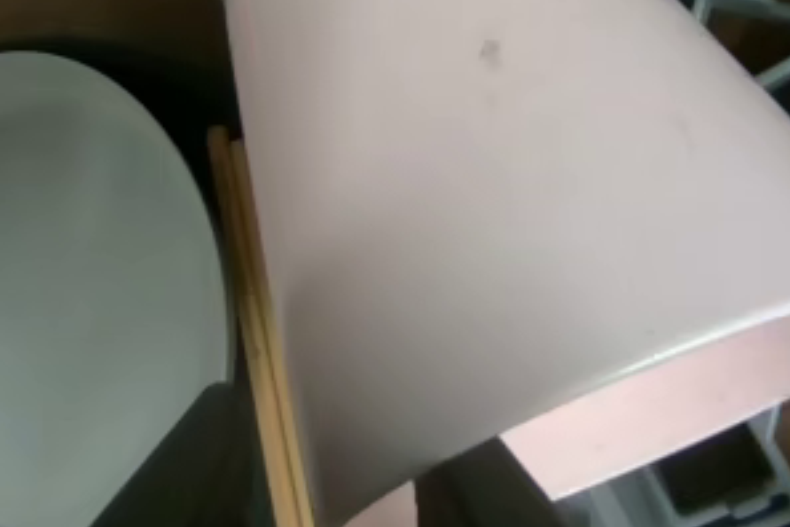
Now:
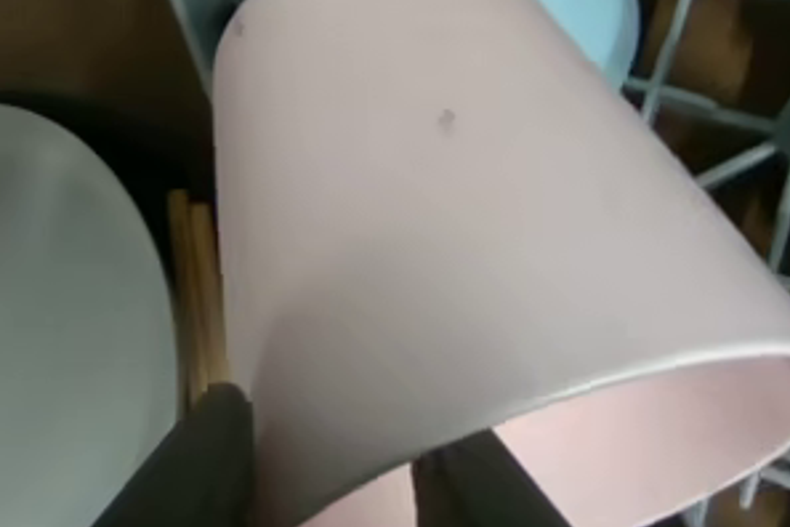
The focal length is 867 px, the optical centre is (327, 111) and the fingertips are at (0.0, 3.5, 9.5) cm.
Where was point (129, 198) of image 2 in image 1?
[168, 139]
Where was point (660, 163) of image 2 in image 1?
[730, 79]
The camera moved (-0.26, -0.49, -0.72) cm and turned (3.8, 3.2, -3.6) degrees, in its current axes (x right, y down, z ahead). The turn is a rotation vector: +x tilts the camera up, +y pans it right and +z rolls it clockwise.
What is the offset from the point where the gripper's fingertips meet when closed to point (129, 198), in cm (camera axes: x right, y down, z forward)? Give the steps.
Match in image 1: (168, 139)
Lens distortion: small, but the shift is too small to rely on once the turn is undone
Depth by eye ≈ 27.5 cm
Right of the camera = (x − centre x) × depth / focal length = (129 − 327) × 27.5 / 867 = -6.3 cm
Down from the camera = (y − centre y) × depth / focal length = (198 − 111) × 27.5 / 867 = 2.8 cm
Offset = (right, down, depth) − fingertips = (-6.3, 2.8, 27.5) − (0.0, 3.5, 9.5) = (-6.3, -0.7, 18.0) cm
Between the fingers? no
